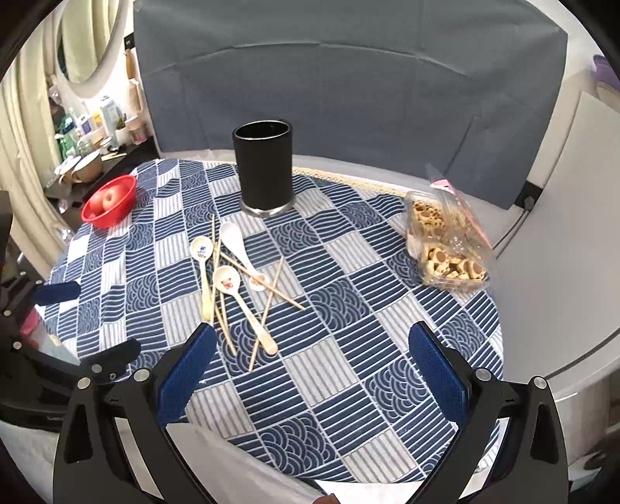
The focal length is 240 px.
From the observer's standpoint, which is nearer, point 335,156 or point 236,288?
point 236,288

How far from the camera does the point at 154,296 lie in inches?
13.40

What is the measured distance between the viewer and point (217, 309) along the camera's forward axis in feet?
1.08

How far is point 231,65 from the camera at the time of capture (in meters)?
0.43

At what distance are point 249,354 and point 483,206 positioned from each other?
2.297ft

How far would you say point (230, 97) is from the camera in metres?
0.51

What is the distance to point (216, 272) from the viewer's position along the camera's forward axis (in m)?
0.36

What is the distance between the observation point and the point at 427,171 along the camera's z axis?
546mm

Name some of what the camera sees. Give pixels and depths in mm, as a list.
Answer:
- black cylindrical holder (264, 167): 386 mm
- apple (111, 202): 406 mm

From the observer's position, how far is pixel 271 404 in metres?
0.25

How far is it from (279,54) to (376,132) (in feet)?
1.00

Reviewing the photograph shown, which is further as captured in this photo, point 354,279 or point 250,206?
point 250,206

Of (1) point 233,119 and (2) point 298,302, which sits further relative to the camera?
(1) point 233,119

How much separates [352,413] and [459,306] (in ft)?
0.82

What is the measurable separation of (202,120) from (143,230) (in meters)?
0.38

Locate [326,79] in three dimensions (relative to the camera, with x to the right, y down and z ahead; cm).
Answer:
(3.8, -40.6, 43.1)

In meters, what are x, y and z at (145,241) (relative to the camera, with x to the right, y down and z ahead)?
(-0.347, -0.034, 0.415)

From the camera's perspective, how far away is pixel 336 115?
50.0cm
